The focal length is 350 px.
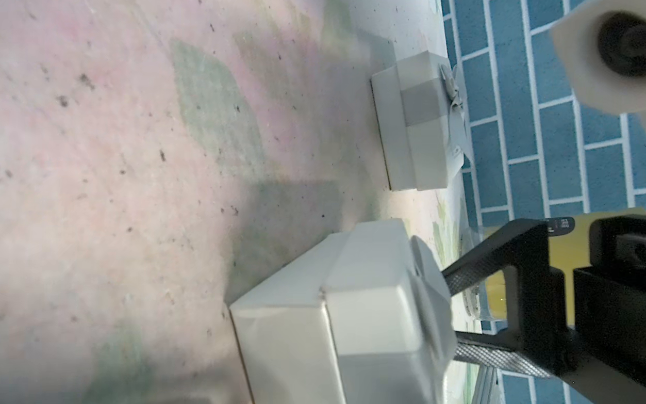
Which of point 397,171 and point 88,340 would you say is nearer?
point 88,340

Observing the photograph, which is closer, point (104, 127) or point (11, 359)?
point (11, 359)

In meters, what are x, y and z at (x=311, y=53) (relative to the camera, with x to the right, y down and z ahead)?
(-0.007, -0.062, 0.164)

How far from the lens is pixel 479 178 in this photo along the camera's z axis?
578mm

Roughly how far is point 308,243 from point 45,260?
0.097 m

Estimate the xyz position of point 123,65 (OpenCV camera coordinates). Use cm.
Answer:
(-4.8, -3.0, 7.8)

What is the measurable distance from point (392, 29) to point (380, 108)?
0.290 feet

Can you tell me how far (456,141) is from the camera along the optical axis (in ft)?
0.802

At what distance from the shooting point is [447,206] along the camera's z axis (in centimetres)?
41.4

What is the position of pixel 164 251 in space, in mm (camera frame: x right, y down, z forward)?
(-40, 12, 80)

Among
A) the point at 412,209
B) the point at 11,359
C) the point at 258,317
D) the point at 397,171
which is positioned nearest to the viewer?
the point at 11,359

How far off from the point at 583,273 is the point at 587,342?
2.7 centimetres

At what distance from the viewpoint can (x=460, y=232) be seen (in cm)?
47.4

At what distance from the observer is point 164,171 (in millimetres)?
84

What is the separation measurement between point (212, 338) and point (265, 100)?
8.0cm

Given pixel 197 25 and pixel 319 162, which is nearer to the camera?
pixel 197 25

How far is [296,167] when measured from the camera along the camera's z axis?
0.141 m

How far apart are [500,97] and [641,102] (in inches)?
19.34

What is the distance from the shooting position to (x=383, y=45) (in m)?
0.263

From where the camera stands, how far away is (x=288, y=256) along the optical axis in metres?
0.129

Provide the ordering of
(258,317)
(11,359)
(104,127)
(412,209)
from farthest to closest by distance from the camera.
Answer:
(412,209) → (258,317) → (104,127) → (11,359)

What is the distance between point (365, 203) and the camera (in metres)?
0.203

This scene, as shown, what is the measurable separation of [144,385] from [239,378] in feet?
0.107
